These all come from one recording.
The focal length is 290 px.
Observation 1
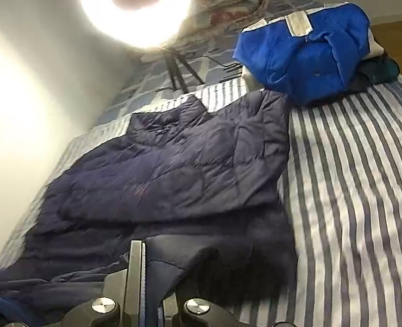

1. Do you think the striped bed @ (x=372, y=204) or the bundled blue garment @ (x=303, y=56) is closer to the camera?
striped bed
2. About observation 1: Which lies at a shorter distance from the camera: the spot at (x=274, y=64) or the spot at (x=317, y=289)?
spot at (x=317, y=289)
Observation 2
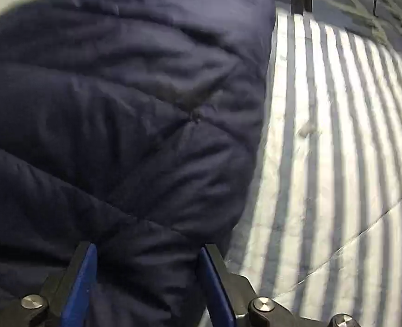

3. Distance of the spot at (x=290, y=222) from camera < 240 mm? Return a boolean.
True
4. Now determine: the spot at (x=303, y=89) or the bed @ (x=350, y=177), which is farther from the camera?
spot at (x=303, y=89)
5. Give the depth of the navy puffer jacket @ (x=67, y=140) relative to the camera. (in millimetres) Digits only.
125
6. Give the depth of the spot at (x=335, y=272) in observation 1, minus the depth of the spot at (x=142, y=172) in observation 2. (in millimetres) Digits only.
145
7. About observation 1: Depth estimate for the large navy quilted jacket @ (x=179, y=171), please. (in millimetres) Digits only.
471
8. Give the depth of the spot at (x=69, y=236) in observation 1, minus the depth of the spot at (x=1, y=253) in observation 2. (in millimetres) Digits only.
386
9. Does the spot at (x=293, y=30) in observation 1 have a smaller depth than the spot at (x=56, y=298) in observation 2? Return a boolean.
False
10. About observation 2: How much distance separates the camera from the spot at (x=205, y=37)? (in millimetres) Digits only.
172
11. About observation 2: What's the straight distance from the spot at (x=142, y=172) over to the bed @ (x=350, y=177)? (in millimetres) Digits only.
138
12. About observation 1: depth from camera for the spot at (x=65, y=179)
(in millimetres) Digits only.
662
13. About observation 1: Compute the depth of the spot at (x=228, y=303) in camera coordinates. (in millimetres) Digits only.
291
